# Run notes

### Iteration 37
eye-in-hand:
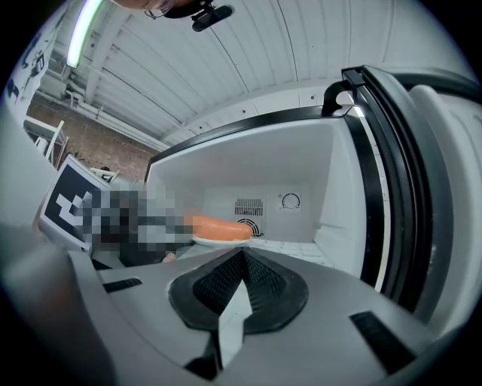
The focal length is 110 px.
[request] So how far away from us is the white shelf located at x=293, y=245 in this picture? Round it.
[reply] Approx. 8 inches
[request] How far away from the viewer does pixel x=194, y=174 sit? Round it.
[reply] Approx. 11 inches
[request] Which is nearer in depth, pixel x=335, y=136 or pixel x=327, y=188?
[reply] Pixel x=335, y=136

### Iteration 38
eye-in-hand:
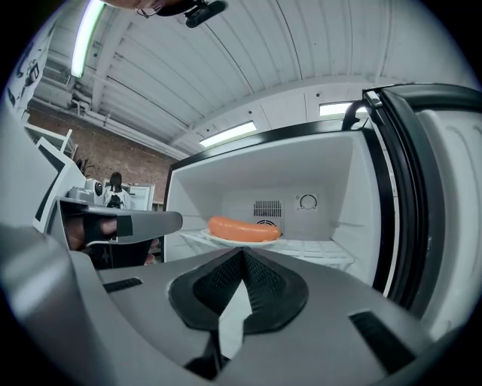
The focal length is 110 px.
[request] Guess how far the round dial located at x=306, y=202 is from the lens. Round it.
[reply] Approx. 11 inches
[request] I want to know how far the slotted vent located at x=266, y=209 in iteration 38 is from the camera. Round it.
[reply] Approx. 13 inches
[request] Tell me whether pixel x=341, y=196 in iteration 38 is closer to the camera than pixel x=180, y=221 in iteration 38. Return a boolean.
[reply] False
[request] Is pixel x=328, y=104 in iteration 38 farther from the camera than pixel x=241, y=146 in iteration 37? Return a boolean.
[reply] True
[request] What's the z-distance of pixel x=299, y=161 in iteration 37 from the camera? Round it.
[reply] Approx. 7 inches
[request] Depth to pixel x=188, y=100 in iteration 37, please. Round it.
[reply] Approx. 60 inches
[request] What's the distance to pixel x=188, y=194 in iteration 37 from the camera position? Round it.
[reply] Approx. 13 inches
